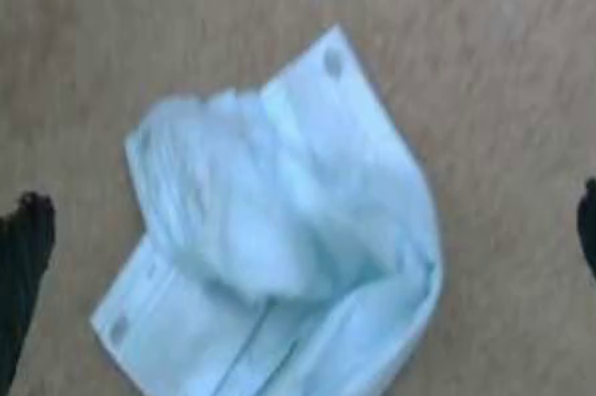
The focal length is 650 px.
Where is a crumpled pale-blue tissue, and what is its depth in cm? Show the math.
Pixel: (281, 275)
Edge pixels: (118, 368), (428, 189)
Size in the image = √((428 - 118)² + (368 - 189)²) = 358 px
Actual size ≈ 10.5 cm
Depth = focal length × actual size / size in the image = 650 × 10.5 / 358 = 19.1 cm
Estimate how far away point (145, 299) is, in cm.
19.8
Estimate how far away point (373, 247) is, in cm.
19.7
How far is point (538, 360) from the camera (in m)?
0.208
